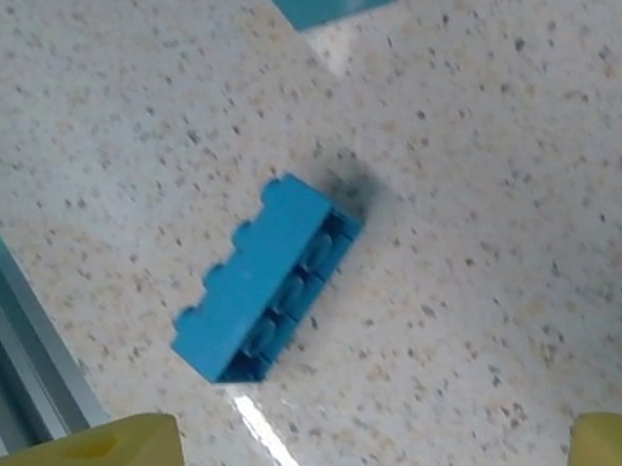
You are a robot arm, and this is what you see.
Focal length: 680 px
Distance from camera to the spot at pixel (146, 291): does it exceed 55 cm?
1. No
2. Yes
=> 1.
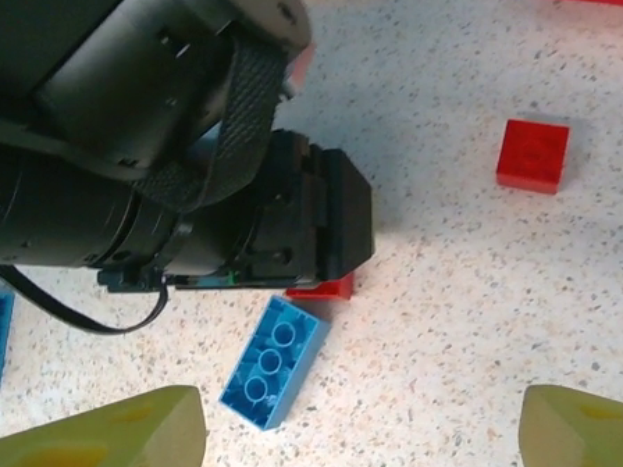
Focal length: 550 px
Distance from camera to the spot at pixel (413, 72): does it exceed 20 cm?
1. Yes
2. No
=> 1.
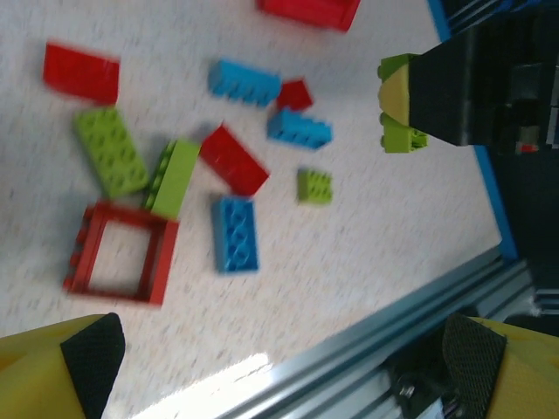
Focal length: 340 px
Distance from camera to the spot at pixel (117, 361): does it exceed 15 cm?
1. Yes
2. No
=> 2.
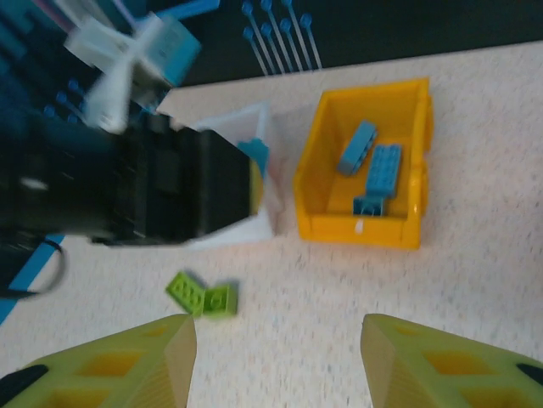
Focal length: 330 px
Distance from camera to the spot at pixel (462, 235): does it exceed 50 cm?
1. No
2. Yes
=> 1.
